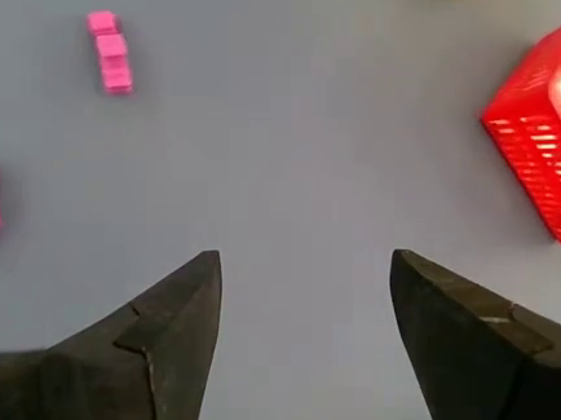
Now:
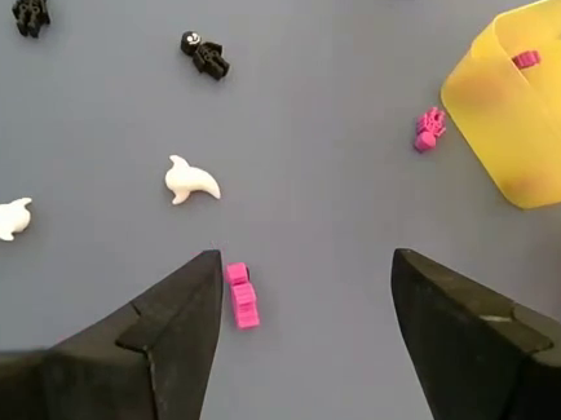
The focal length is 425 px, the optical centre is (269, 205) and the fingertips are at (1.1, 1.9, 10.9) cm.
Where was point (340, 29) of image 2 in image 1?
out of view
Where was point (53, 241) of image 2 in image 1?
out of view
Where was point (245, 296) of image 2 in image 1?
[112, 48]
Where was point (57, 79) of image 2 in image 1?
out of view
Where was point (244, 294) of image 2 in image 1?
[111, 44]
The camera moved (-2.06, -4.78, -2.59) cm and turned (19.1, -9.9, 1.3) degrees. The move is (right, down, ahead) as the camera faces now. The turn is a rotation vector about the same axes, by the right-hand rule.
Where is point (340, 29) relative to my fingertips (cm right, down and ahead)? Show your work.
Match in image 1: out of view, so can't triangulate
Depth ≈ 31.1 cm
Right of the camera = (x - centre x) × depth / focal length = (340 - 269) × 31.1 / 425 = 5.2 cm
Down from the camera = (y - centre y) × depth / focal length = (29 - 205) × 31.1 / 425 = -12.9 cm
Offset = (right, down, depth) - fingertips = (5.2, -12.9, 31.1) - (1.1, 1.9, 10.9) = (4.1, -14.8, 20.2) cm
Would the fingertips close on that exact spot? no
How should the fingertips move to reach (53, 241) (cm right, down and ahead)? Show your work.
Match in image 1: out of view, so can't triangulate
Depth ≈ 21.6 cm
Right of the camera = (x - centre x) × depth / focal length = (53 - 269) × 21.6 / 425 = -11.0 cm
Down from the camera = (y - centre y) × depth / focal length = (241 - 205) × 21.6 / 425 = 1.8 cm
Offset = (right, down, depth) - fingertips = (-11.0, 1.8, 21.6) - (1.1, 1.9, 10.9) = (-12.1, -0.1, 10.7) cm
Would the fingertips close on that exact spot? no
